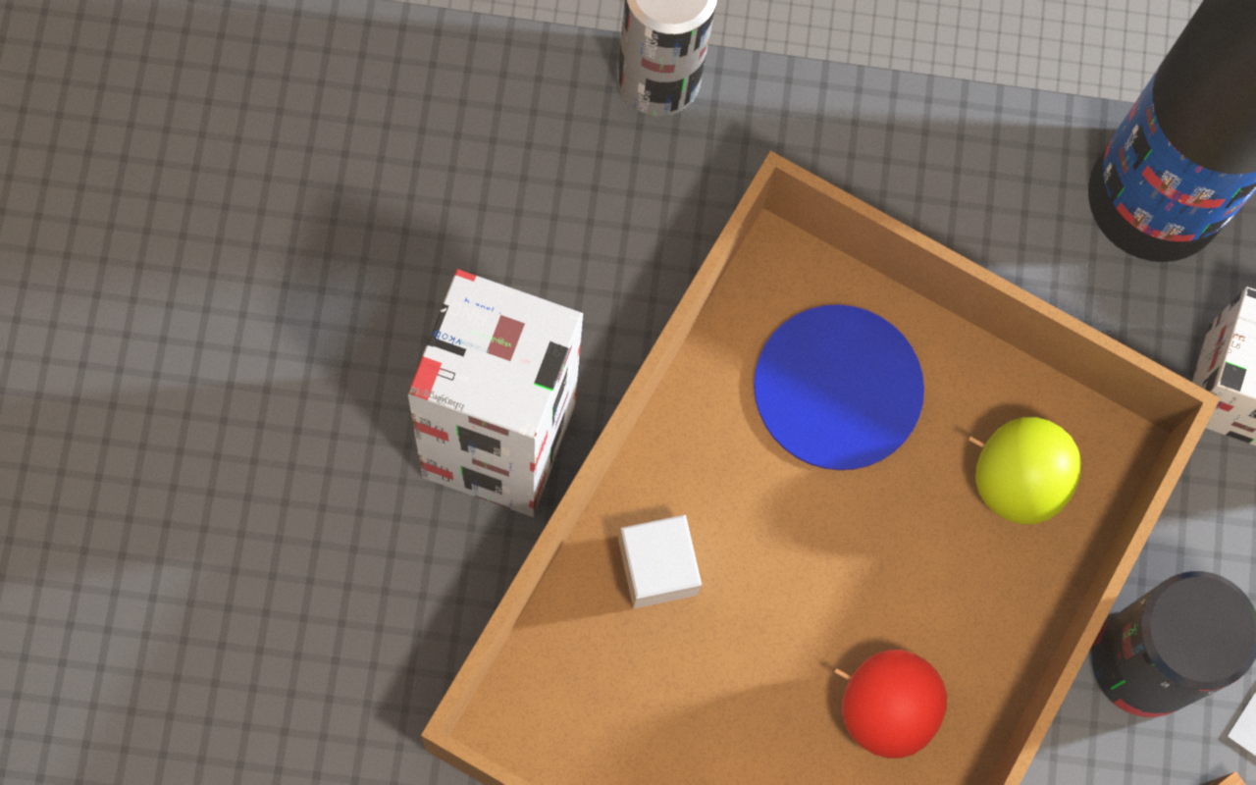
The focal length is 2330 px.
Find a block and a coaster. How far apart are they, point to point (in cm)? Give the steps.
Block: pixel (659, 561), depth ≈ 134.9 cm
Coaster: pixel (839, 388), depth ≈ 141.6 cm
Gap in the image plane ≈ 14.9 cm
Depth gap = 141.6 - 134.9 = 6.7 cm
Straight-line distance = √(gap in the image plane² + depth gap²) = √(14.9² + 6.7²) = 16.3 cm
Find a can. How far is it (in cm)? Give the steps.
Position in the image: (1176, 645)
Opposite edges: (1149, 592), (1202, 698)
Size in pixels = √((1202 - 1149)² + (698 - 592)²) = 119 px
Actual size ≈ 6.4 cm
Depth = focal length · actual size / size in pixels = 2330 · 6.4 / 119 = 125.3 cm
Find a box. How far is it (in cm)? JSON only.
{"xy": [496, 392], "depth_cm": 121.3}
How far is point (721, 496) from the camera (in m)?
1.399
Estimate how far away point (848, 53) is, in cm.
232.3
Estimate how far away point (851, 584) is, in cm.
138.8
